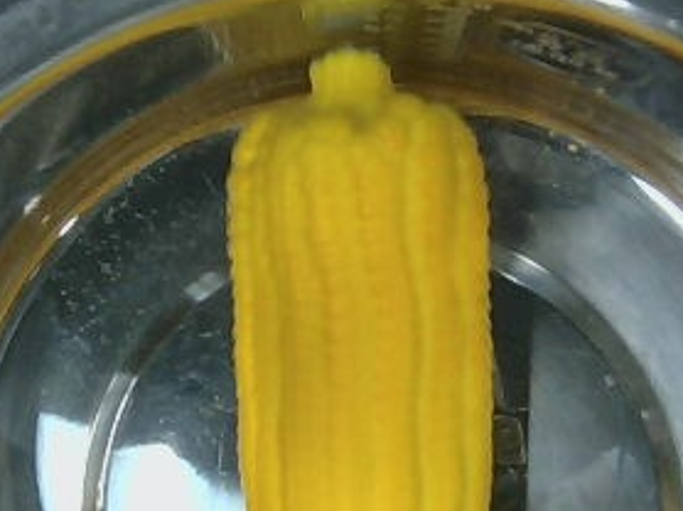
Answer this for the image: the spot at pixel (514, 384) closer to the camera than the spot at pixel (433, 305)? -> No.
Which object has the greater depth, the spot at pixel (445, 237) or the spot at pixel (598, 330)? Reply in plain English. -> Depth comparison of the spot at pixel (445, 237) and the spot at pixel (598, 330): the farther is the spot at pixel (598, 330).
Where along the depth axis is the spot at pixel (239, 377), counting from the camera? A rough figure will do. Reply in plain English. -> The distance from the camera to the spot at pixel (239, 377) is 21 cm.
